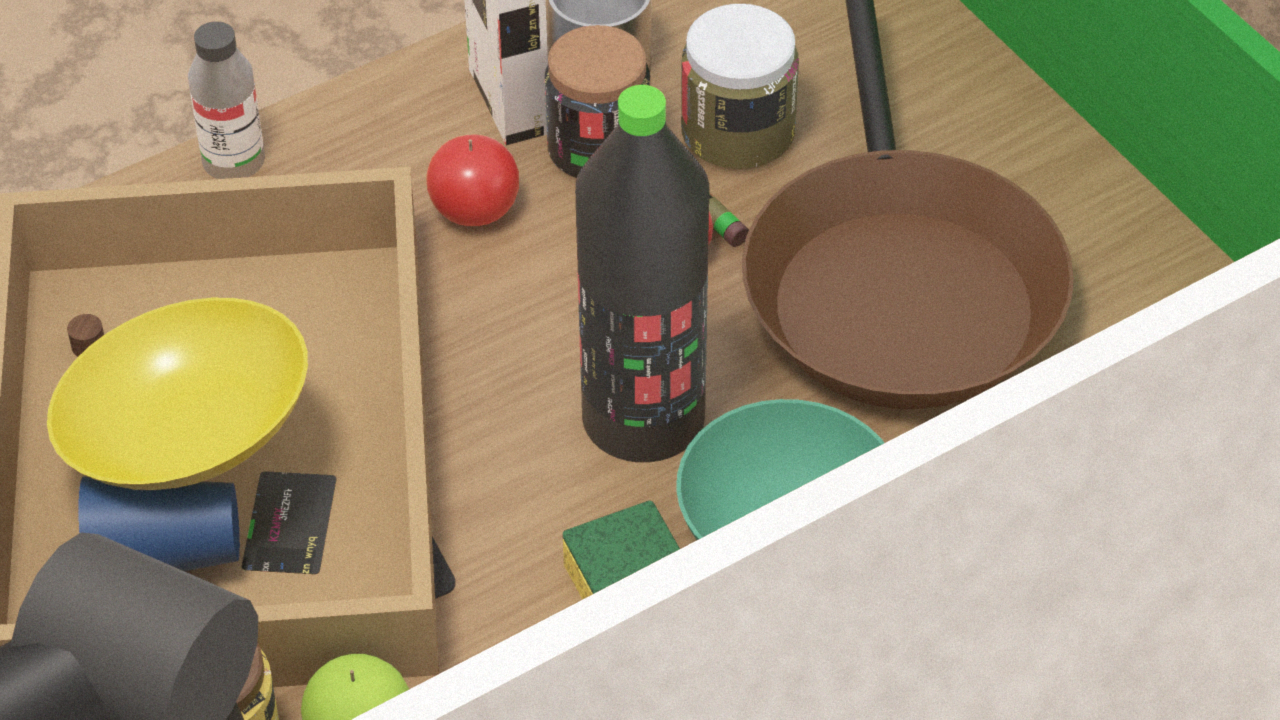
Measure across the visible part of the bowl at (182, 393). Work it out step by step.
Physical size ~ 18.1 cm
Edge pixels: (50, 438), (306, 352)
Apparent size = sqrt((306 - 50)**2 + (438 - 352)**2) = 270 px
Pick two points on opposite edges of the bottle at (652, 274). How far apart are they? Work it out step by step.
Physical size ~ 8.6 cm
Edge pixels: (578, 274), (707, 274)
Apparent size = 707 - 578 = 129 px
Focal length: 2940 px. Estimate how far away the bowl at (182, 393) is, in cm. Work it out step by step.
Depth = focal length * physical size / apparent size = 2940 * 18.1 / 270 = 197.1 cm
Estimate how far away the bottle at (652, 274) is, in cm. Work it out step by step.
Depth = focal length * physical size / apparent size = 2940 * 8.6 / 129 = 196.0 cm
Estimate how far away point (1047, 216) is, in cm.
216.1
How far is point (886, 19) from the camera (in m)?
2.37
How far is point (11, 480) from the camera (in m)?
2.04
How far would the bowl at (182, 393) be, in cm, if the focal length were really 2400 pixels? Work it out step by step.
Depth = focal length * physical size / apparent size = 2400 * 18.1 / 270 = 160.9 cm
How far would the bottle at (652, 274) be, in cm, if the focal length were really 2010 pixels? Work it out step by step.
Depth = focal length * physical size / apparent size = 2010 * 8.6 / 129 = 134.0 cm
